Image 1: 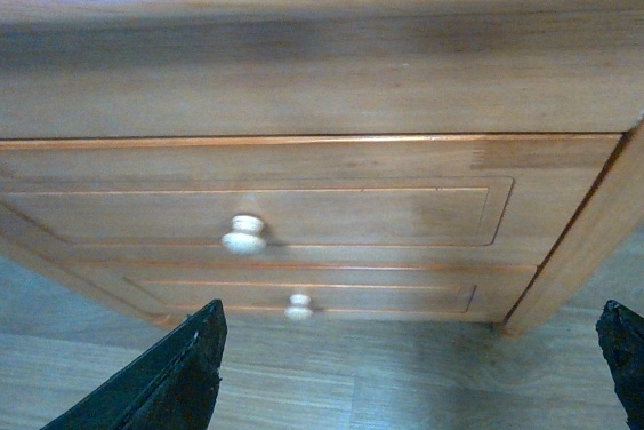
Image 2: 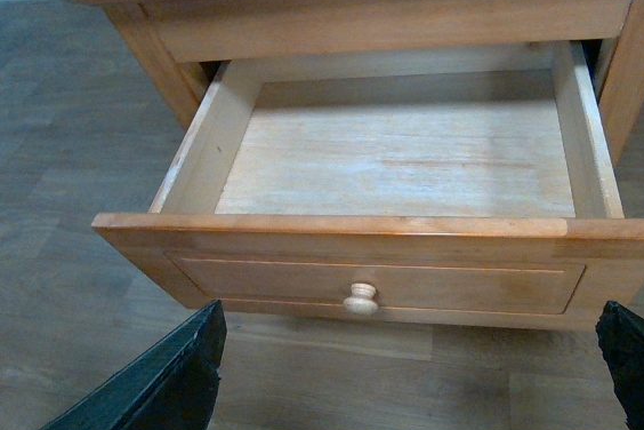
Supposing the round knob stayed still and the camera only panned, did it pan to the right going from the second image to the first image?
Yes.
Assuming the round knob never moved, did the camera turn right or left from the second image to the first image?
Right.
